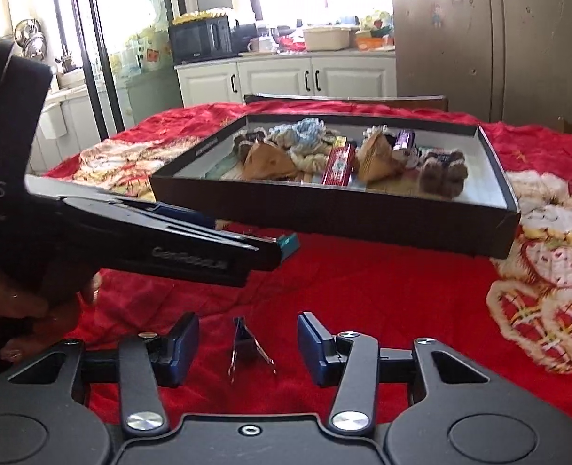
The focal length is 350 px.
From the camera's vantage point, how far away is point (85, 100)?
218.1 centimetres

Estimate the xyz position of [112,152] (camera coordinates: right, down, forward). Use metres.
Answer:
(-0.297, -0.140, 0.541)

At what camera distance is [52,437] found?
0.042 metres

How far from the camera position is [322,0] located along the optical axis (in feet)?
6.165

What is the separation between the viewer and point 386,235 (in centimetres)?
25.7

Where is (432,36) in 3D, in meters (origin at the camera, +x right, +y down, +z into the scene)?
(0.582, -0.744, 1.113)

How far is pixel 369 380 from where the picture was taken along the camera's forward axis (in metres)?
0.072

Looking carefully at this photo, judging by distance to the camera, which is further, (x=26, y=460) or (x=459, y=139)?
(x=459, y=139)

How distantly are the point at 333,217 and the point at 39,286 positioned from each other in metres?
0.206

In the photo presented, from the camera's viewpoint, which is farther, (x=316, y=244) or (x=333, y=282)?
(x=316, y=244)

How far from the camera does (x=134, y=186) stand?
0.398 metres

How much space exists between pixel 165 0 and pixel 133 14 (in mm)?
280

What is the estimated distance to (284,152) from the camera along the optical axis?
0.355m

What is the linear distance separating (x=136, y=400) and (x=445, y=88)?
145.5cm

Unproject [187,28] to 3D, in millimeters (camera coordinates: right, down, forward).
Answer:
(-578, -1268, 1846)

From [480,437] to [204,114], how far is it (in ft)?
2.238

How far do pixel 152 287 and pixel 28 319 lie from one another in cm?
10.8

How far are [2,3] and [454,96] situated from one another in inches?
170.05

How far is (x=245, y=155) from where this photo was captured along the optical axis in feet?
1.263

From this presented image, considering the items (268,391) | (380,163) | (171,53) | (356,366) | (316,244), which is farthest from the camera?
(171,53)

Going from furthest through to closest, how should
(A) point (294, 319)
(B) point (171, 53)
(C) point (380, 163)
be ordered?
(B) point (171, 53)
(C) point (380, 163)
(A) point (294, 319)

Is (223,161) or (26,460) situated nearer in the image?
(26,460)

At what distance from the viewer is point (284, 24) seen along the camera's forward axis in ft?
6.368
